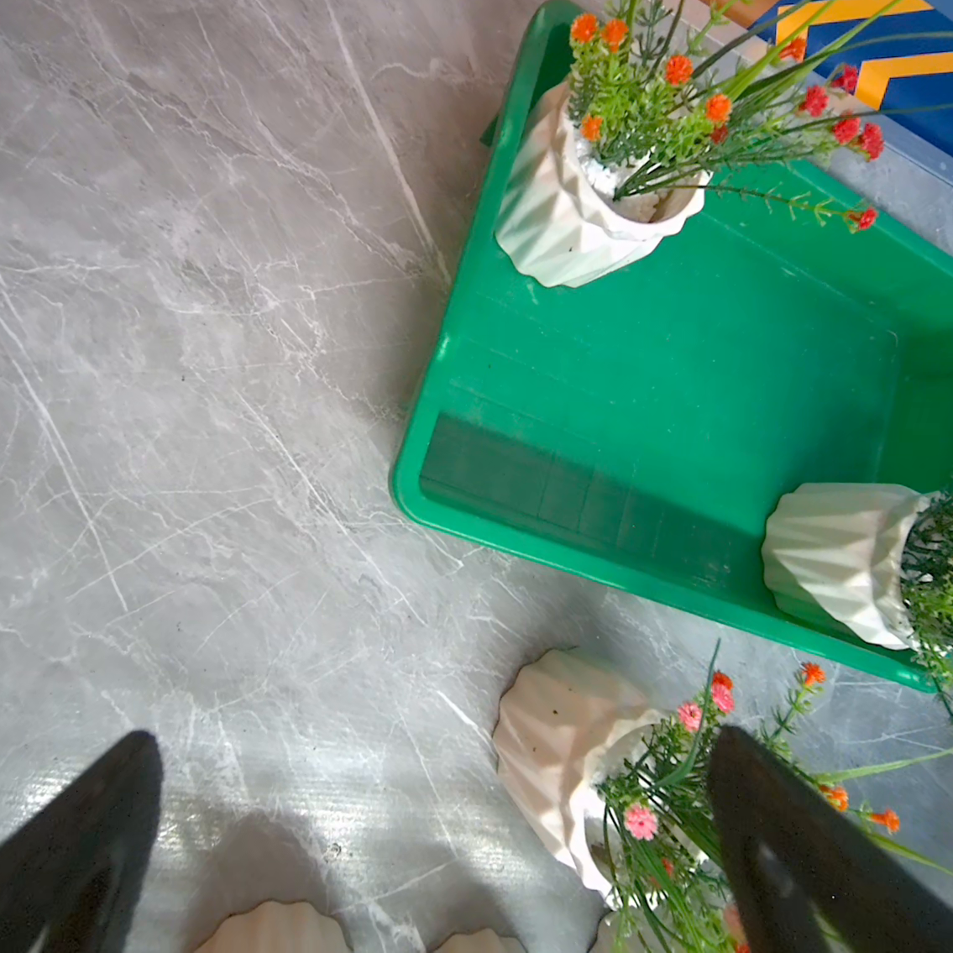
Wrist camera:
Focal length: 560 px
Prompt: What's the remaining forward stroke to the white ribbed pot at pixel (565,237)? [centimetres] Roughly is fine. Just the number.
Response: 23

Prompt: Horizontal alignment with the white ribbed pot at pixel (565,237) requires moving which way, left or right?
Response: right

